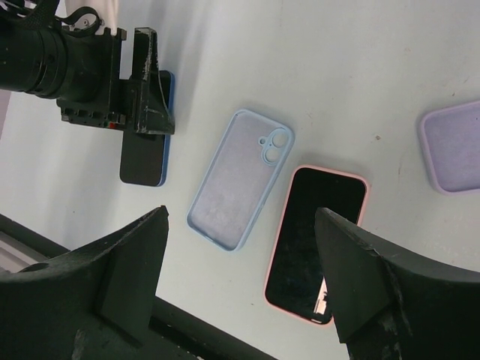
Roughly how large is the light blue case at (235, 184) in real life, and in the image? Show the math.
True size ≈ 15.4 cm
Endpoints: (209, 239), (268, 118)
Apparent size = √((268 - 209)² + (239 - 118)²) = 135 px
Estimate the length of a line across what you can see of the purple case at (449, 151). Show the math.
True size ≈ 7.6 cm
Endpoints: (449, 108), (449, 193)
Apparent size = 193 - 108 = 85 px
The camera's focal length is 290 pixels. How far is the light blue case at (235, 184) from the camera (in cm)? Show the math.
Depth = focal length × true size / apparent size = 290 × 15.4 / 135 = 33.1 cm
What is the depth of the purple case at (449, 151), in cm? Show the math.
Depth = focal length × true size / apparent size = 290 × 7.6 / 85 = 25.9 cm
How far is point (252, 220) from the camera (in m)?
0.319
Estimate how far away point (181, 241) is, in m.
0.358
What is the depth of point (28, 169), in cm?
47.5
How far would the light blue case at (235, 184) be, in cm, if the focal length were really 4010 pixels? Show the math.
Depth = focal length × true size / apparent size = 4010 × 15.4 / 135 = 457.4 cm
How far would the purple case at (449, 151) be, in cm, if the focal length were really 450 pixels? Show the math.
Depth = focal length × true size / apparent size = 450 × 7.6 / 85 = 40.2 cm
